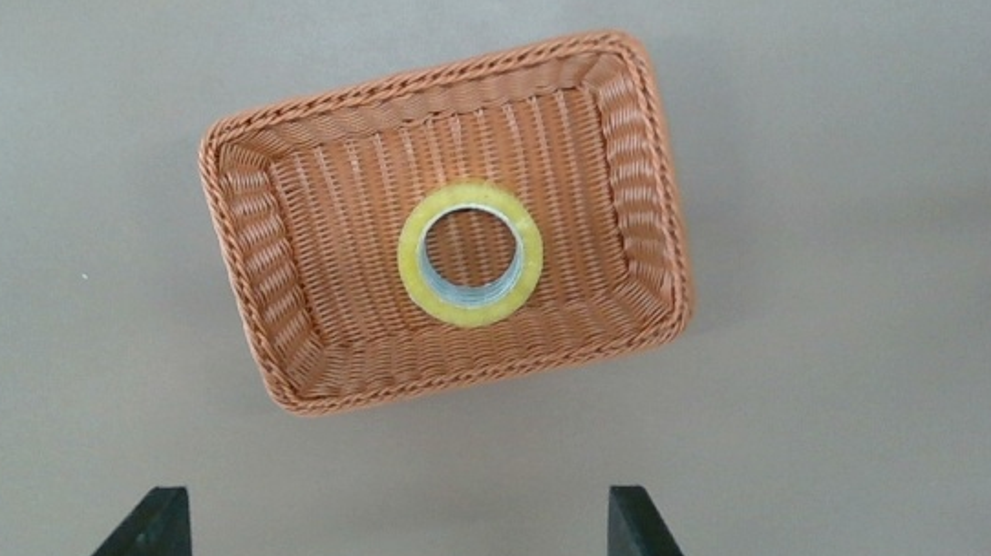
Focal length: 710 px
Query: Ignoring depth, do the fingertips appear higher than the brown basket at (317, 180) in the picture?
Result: no
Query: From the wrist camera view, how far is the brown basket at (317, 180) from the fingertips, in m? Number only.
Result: 0.447
